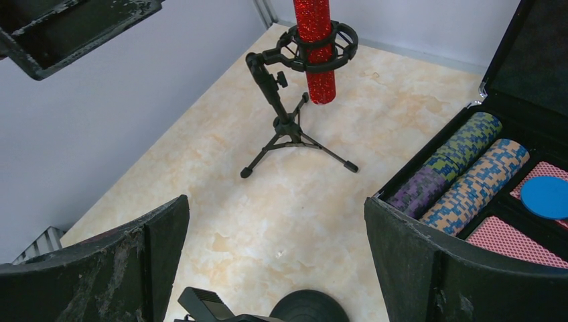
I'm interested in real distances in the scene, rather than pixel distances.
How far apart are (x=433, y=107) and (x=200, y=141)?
0.439m

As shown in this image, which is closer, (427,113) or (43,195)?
(427,113)

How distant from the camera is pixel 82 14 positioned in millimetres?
165

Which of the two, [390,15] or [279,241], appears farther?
[390,15]

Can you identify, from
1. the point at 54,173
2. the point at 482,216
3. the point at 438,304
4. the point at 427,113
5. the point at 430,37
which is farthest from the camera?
the point at 54,173

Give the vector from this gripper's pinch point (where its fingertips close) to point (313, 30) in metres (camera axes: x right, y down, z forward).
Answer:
(0.037, -0.170, 0.178)

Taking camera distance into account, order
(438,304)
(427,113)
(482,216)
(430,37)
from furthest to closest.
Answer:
1. (430,37)
2. (427,113)
3. (482,216)
4. (438,304)

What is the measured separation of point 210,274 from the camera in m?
0.442

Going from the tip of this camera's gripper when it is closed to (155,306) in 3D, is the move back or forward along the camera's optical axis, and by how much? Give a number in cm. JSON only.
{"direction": "back", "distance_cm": 4.1}

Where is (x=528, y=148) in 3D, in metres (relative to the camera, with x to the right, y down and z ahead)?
(0.297, -0.018, 0.347)

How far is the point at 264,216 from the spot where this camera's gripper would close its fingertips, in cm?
31.9

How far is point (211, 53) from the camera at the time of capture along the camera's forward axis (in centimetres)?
71.8

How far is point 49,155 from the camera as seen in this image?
57.6cm

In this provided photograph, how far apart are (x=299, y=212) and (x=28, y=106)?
524 mm

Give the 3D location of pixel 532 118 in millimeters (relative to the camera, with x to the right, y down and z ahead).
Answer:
(301, -54, 347)

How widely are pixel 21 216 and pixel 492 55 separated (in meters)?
0.922

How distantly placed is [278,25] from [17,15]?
640 millimetres

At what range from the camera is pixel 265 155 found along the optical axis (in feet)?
1.715

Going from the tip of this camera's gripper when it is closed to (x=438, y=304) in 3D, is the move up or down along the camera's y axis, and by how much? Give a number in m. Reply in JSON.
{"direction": "down", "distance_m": 0.019}

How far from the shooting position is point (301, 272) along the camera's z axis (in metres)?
0.394

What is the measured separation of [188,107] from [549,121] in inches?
27.40

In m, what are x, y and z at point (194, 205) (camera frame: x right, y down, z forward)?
(-0.162, 0.077, 0.523)

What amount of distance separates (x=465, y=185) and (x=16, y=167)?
2.469 ft

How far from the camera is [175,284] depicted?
1.495ft

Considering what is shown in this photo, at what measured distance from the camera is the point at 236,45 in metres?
0.756

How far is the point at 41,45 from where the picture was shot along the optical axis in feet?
0.546
